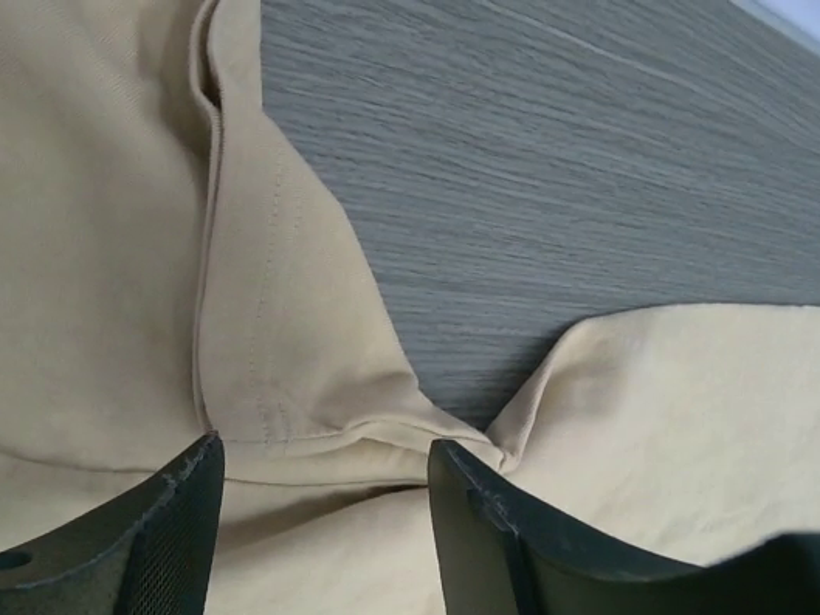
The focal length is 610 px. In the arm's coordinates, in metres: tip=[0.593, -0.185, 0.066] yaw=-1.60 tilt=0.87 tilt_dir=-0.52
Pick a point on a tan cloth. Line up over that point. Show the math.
Tan cloth: pixel (48, 279)
Going straight down, the gripper lands at: (266, 419)
Offset right in the image ≈ -0.057 m
Offset up in the image ≈ 0.041 m
Image right, in the arm's axes = (cos(yaw), sin(yaw)) = (cos(-1.60), sin(-1.60)) = (-0.029, -1.000)
Image up, in the arm's axes = (-sin(yaw), cos(yaw)) = (1.000, -0.029)
Move = offset right · image right + offset up · image up = -0.057 · (-0.029, -1.000) + 0.041 · (1.000, -0.029) = (0.043, 0.056) m
Goal = tip + move = (0.593, -0.185) + (0.043, 0.056) = (0.636, -0.129) m
Distance to move = √(0.043² + 0.056²) = 0.071 m
Lined up already (within 0.02 m)? 0.071 ≥ 0.02, so no
